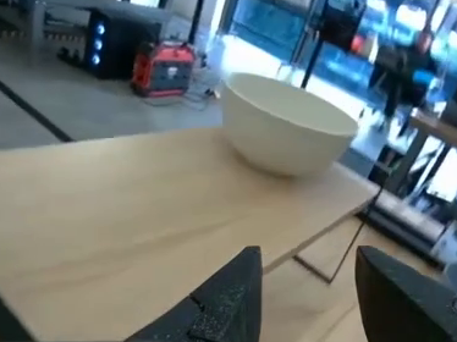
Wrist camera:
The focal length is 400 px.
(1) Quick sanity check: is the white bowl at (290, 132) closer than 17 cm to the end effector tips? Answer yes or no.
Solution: No
